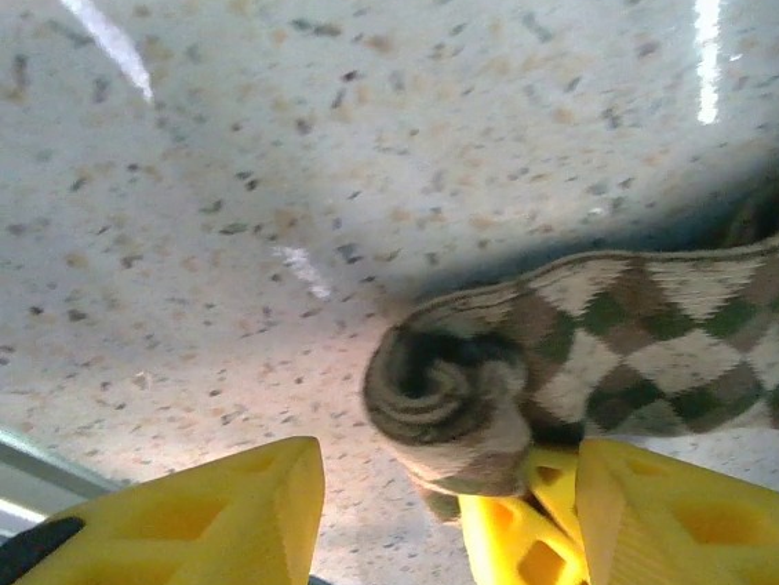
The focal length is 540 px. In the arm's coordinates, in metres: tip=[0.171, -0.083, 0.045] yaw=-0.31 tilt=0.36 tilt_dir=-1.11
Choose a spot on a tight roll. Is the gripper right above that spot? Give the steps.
Tight roll: at (441, 400)
Going straight down, the gripper lands at: (434, 414)
Error right in the image ≈ 0.001 m
Error up in the image ≈ 0.003 m
Image right, in the arm's axes = (cos(yaw), sin(yaw)) = (cos(-0.31), sin(-0.31)) = (0.952, -0.305)
Image up, in the arm's axes = (-sin(yaw), cos(yaw)) = (0.305, 0.952)
Move = error right · image right + error up · image up = 0.001 · (0.952, -0.305) + 0.003 · (0.305, 0.952) = (0.002, 0.003) m
Target = tip + move = (0.171, -0.083) + (0.002, 0.003) = (0.173, -0.080) m
Length of the move = √(0.002² + 0.003²) = 0.004 m
Lined up (within 0.02 m)? 0.004 < 0.02, so yes
